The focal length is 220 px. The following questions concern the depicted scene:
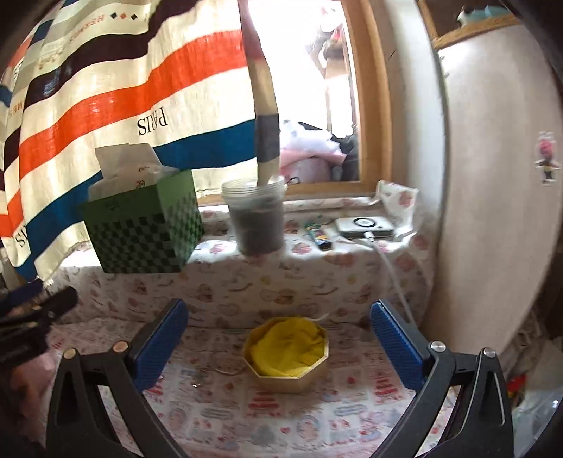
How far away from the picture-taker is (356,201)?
0.39 metres

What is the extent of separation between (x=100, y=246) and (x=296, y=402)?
37.4cm

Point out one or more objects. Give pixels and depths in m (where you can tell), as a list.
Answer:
- octagonal gold box (286, 356): 0.282 m
- thin bangle (225, 370)

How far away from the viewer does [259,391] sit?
0.789 ft

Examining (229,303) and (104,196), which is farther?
(229,303)

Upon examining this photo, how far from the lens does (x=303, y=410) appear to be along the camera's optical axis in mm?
207

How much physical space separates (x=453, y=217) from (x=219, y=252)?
36.7cm

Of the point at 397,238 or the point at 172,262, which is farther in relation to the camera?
the point at 397,238

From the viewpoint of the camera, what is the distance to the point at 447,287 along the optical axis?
0.26m

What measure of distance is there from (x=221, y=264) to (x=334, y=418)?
0.877 ft

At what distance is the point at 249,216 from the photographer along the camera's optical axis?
29.4 cm

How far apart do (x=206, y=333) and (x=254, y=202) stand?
249 mm

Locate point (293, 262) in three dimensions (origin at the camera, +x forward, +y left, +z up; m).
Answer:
(0.301, -0.020, -0.034)

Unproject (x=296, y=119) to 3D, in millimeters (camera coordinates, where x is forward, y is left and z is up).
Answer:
(435, -36, 268)

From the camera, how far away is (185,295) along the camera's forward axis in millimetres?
330

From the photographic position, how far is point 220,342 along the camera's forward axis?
1.077ft

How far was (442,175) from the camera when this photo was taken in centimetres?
25.5

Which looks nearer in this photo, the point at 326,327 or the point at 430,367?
the point at 430,367
